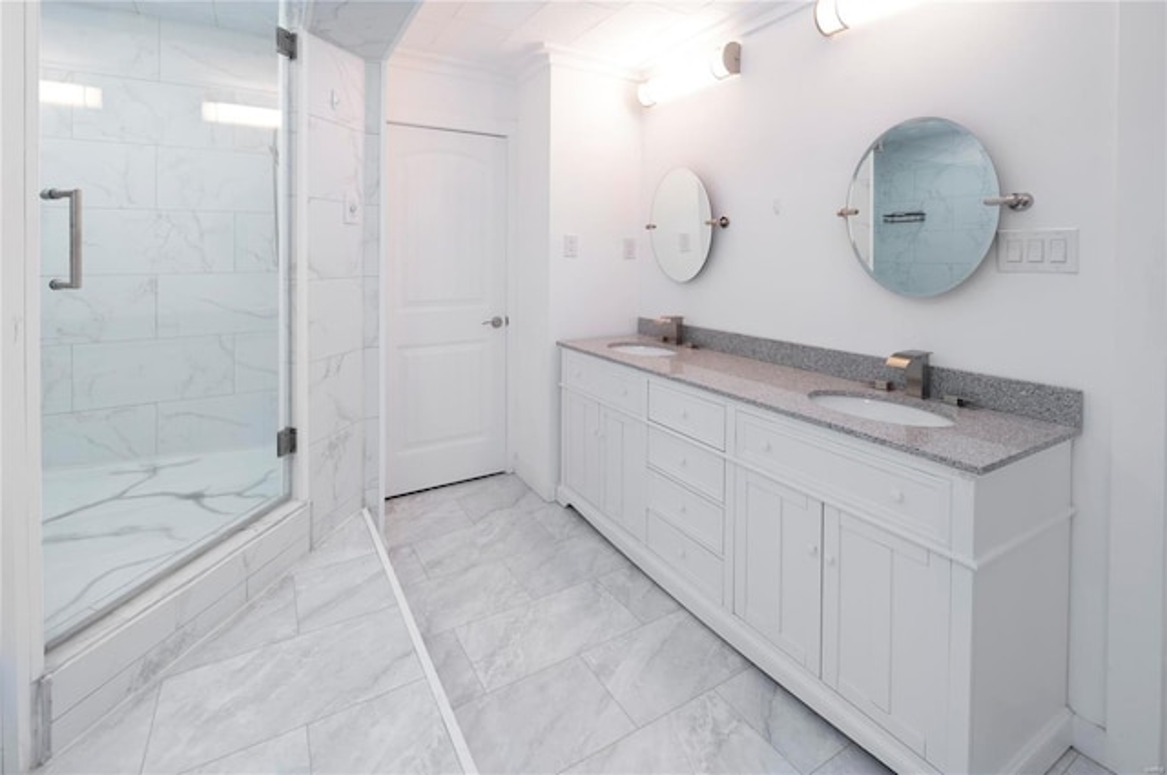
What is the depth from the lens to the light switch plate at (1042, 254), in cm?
160.5
